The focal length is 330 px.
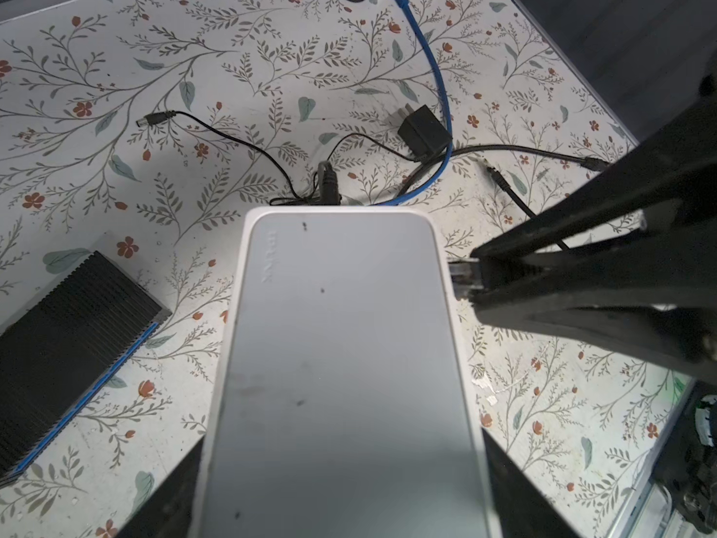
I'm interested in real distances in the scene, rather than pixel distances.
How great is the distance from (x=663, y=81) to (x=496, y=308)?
605mm

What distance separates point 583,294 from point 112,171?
348 mm

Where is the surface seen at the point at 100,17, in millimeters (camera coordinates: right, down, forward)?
(-259, -235, 308)

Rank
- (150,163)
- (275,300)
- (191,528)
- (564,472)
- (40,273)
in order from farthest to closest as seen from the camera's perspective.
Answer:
(564,472), (150,163), (40,273), (275,300), (191,528)

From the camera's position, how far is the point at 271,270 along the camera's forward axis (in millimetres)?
103

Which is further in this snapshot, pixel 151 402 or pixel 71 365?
pixel 151 402

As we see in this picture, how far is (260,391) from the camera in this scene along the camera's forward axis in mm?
86

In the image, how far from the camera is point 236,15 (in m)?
0.354

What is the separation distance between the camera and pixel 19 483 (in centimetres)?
21.6

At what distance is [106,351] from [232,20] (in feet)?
1.111

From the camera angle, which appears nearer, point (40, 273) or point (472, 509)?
point (472, 509)

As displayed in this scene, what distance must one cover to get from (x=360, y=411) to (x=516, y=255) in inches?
2.90

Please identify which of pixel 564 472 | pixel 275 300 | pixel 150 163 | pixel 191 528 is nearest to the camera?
pixel 191 528

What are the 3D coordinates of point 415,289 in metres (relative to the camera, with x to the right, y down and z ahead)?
(0.017, 0.006, 0.104)

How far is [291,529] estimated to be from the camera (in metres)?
0.073

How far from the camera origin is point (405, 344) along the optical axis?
3.74 inches

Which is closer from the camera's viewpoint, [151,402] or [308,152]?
[151,402]

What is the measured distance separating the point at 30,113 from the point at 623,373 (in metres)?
0.638

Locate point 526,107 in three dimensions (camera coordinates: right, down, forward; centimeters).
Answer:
(22.3, -20.2, 44.5)

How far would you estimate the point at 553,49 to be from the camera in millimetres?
505

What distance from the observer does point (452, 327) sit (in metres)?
0.099

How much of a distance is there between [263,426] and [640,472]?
1.464ft

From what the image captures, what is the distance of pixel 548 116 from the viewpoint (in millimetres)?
452
